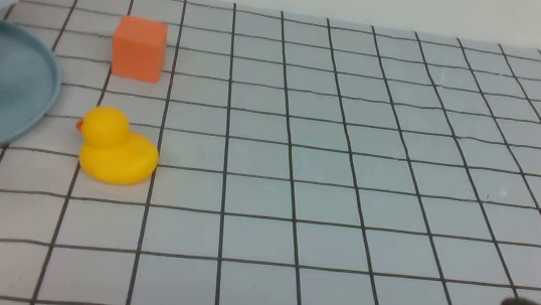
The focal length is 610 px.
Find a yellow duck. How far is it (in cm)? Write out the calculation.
Pixel: (116, 147)
Edge pixels: (82, 121), (142, 181)
Size in pixels = sqrt((142 - 82)^2 + (181 - 121)^2) = 85 px
Real size: about 4.9 cm
Distance = focal length * real size / size in pixels = 610 * 4.9 / 85 = 35.2 cm
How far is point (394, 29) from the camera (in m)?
0.594
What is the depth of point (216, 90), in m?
0.460
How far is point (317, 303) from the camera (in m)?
0.337
